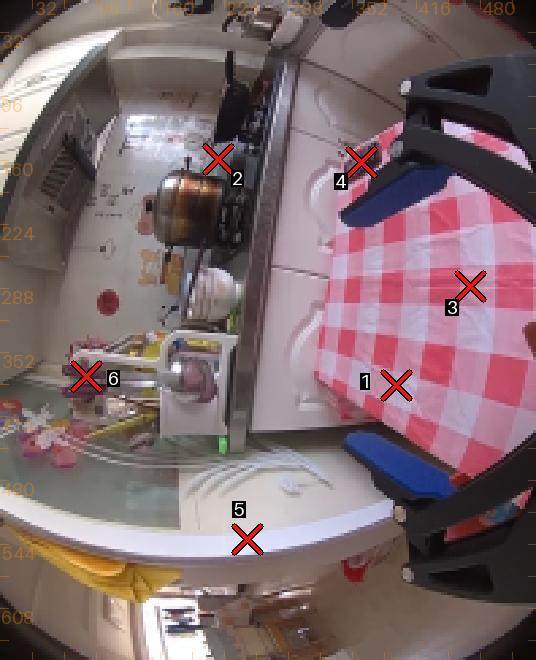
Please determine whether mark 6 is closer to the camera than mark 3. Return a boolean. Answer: false
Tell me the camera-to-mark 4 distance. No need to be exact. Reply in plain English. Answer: The depth is 476 millimetres.
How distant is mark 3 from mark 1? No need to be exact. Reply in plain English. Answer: About 199 millimetres, straight-line.
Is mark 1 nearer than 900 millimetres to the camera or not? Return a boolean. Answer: true
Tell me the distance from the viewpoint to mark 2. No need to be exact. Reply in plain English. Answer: About 980 millimetres.
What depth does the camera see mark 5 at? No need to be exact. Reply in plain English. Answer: Depth: 306 millimetres.
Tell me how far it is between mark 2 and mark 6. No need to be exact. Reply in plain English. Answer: About 1060 millimetres, straight-line.
